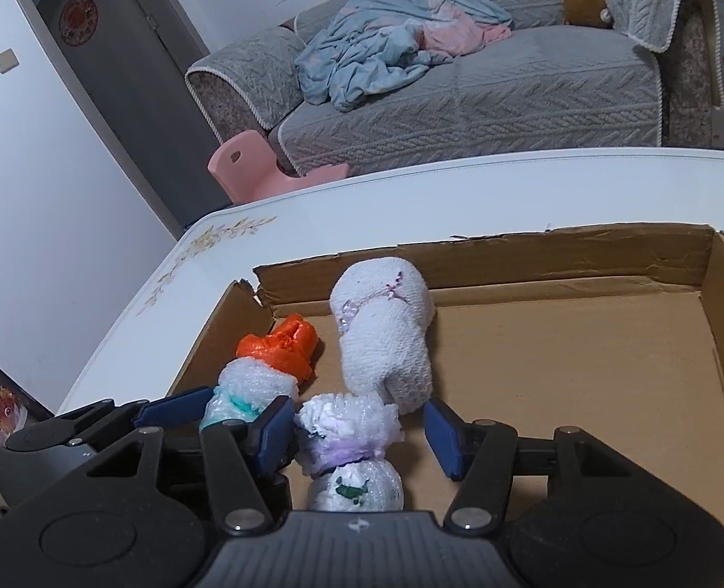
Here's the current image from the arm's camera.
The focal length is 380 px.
From the viewpoint of this photo, the point at (87,270) is 924 mm away.
The point at (110,244) has a depth from the camera of 992 mm.
Relative to the camera, the point at (197,199) sits at a depth of 1340 mm.
The camera is separated from the point at (280,336) by 216 mm.
From where the picture was taken, the point at (176,84) is about 1270 mm away.
The direct distance between the point at (110,244) and the point at (87,270) works out to 112 mm.
The estimated distance from the point at (280,336) to the point at (197,199) is 1324 mm.
